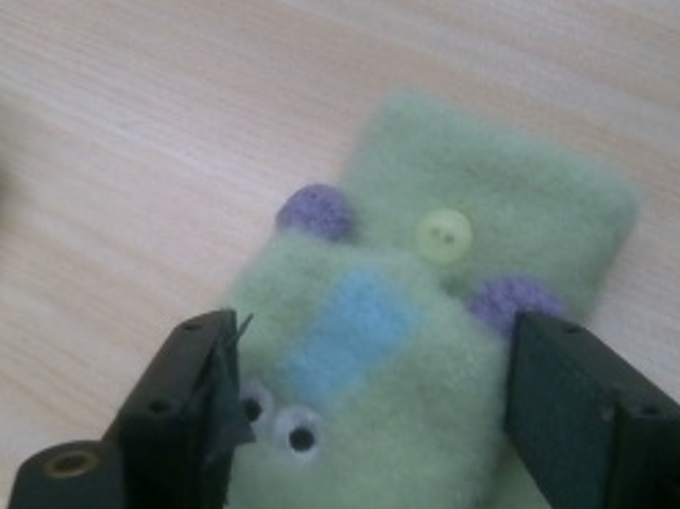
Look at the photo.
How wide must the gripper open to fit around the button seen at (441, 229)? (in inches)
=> 0.4 in
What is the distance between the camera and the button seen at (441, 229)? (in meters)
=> 0.121 m
